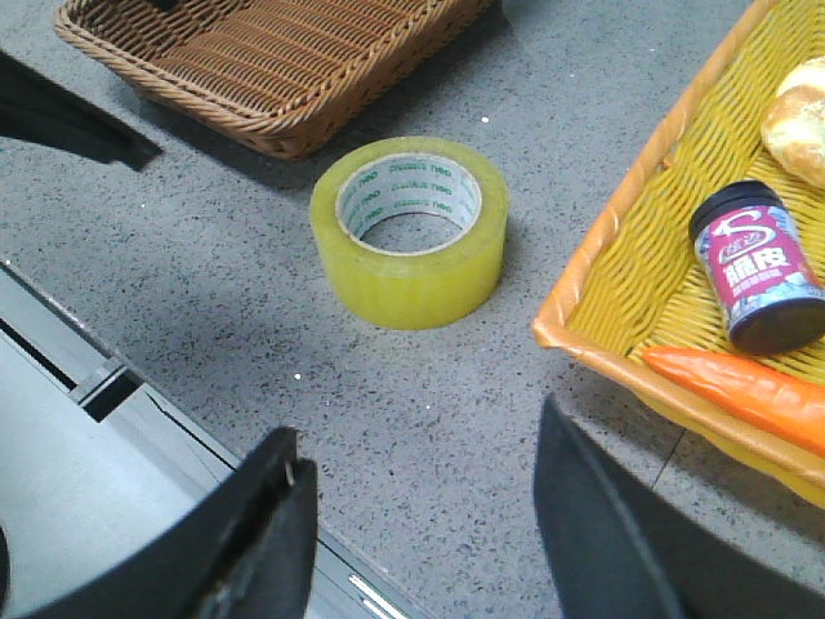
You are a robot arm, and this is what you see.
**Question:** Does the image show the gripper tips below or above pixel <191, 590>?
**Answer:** In the image, the gripper tips are above pixel <191, 590>.

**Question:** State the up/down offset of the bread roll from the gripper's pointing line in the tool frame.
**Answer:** Up 34 millimetres.

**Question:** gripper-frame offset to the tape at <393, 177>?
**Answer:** Left 14 millimetres, up 1 millimetre and forward 294 millimetres.

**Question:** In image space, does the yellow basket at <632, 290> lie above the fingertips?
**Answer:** Yep.

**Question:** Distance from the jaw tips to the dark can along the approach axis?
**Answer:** Around 214 millimetres.

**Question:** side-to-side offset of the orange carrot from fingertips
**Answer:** Right 157 millimetres.

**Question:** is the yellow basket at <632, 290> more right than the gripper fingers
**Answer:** Yep.

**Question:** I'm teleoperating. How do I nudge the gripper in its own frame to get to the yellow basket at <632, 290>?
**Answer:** In the end effector's own frame, reaching the yellow basket at <632, 290> takes a move of 109 millimetres to the right, 40 millimetres down and 205 millimetres forward.

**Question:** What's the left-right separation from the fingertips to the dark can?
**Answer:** Right 162 millimetres.

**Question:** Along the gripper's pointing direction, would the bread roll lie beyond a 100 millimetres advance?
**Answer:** Yep.

